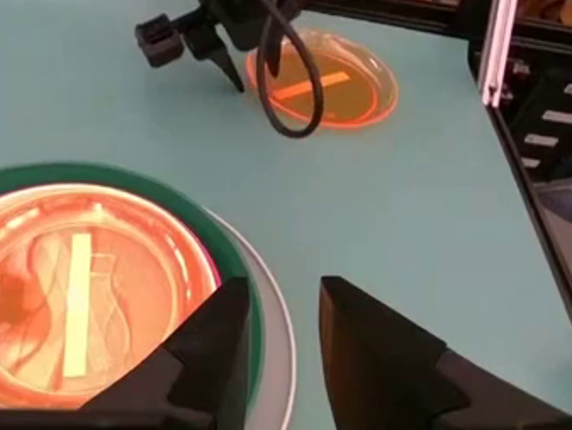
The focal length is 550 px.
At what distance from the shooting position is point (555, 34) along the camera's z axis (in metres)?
0.715

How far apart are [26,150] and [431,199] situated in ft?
1.130

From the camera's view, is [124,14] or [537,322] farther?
[124,14]

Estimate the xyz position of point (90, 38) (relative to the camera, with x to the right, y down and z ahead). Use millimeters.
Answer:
(-195, -176, 526)

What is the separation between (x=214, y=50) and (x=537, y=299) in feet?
1.074

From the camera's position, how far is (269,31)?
430 millimetres

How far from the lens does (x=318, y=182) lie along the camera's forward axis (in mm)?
475

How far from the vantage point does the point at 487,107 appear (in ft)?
1.989

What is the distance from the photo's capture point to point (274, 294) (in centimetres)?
38.8

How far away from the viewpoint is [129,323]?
1.112 feet

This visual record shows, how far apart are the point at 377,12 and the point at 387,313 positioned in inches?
25.08

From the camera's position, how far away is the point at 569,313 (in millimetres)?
447

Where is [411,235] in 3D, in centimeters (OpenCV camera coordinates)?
(10.1, 1.6, 46.2)

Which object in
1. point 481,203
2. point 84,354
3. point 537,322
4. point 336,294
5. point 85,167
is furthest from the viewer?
point 481,203

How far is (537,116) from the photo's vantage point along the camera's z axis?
74.9 cm

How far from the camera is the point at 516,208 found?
0.514 m

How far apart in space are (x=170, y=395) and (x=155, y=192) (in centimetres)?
33.2

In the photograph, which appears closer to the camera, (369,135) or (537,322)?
(537,322)

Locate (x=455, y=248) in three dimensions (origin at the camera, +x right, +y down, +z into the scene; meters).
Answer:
(0.137, 0.027, 0.464)

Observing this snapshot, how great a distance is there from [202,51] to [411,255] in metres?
0.238

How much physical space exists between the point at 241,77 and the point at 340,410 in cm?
48.1

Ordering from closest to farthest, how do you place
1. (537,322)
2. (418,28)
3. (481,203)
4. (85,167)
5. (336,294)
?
(336,294) → (85,167) → (537,322) → (481,203) → (418,28)

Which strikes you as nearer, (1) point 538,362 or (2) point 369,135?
(1) point 538,362
